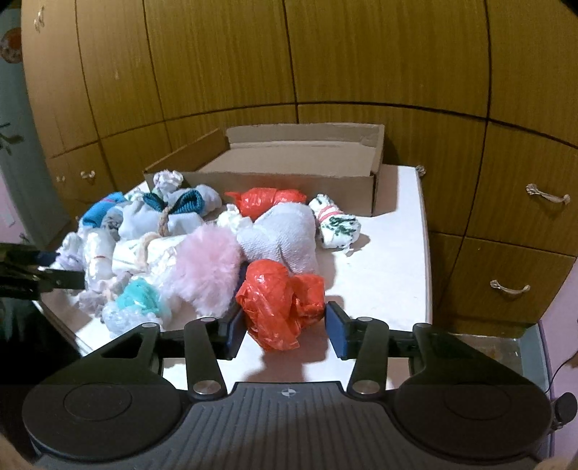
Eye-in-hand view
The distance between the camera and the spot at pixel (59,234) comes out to 1.475 metres.
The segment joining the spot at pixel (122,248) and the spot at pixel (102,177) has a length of 0.783 metres.
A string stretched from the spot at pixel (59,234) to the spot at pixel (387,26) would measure 2.178 metres.
